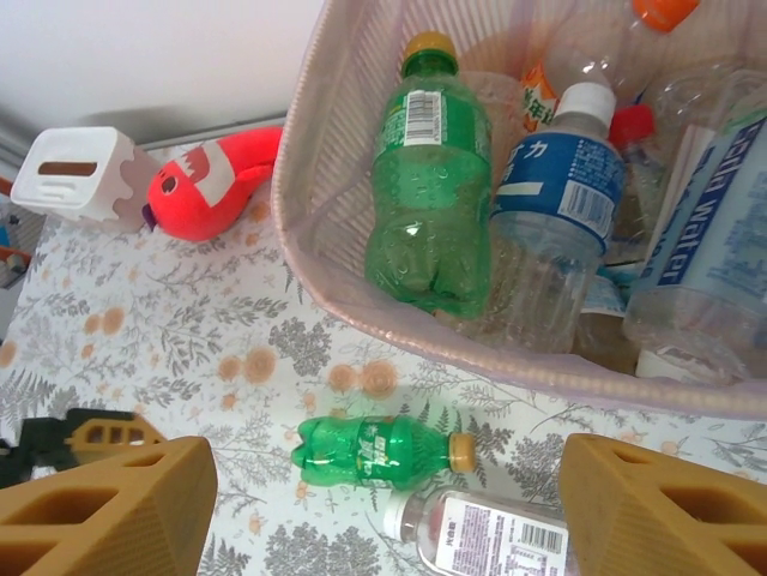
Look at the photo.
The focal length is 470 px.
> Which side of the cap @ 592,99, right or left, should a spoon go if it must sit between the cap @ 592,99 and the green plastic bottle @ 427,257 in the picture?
Left
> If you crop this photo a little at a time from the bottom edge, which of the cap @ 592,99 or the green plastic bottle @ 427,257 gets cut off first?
The green plastic bottle
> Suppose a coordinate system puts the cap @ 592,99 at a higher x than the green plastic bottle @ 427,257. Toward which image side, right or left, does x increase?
Right
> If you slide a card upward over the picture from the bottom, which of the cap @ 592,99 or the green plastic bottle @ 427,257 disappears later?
The cap
